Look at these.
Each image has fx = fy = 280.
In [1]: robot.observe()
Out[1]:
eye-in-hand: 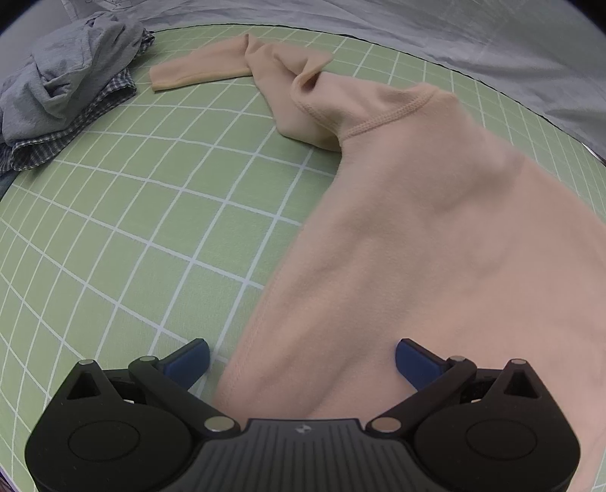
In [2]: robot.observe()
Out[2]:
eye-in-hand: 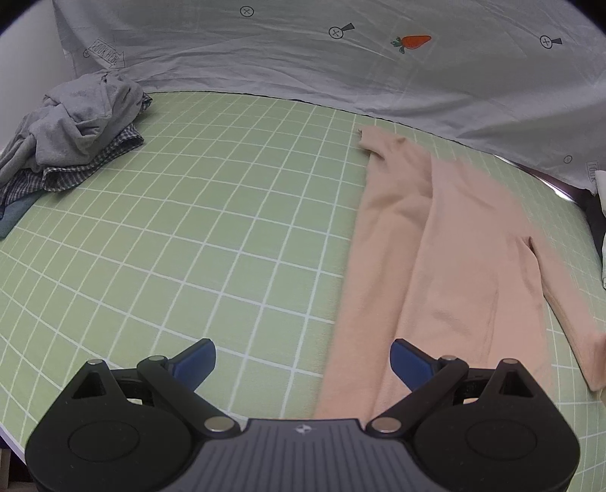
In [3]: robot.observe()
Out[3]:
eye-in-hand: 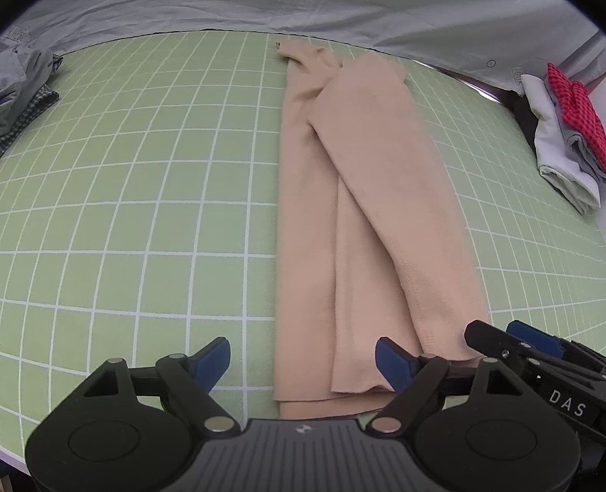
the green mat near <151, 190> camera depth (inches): 8
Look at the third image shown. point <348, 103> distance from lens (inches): 10
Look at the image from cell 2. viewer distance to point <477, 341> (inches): 9
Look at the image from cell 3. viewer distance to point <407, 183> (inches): 9
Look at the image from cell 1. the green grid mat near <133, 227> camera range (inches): 7
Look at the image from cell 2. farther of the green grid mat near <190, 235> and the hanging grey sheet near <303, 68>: hanging grey sheet
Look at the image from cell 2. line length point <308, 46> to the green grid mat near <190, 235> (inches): 17
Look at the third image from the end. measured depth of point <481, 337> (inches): 6
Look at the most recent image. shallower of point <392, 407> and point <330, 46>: point <392, 407>
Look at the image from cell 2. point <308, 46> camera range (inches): 16
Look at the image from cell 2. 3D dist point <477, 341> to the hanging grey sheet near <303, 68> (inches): 21
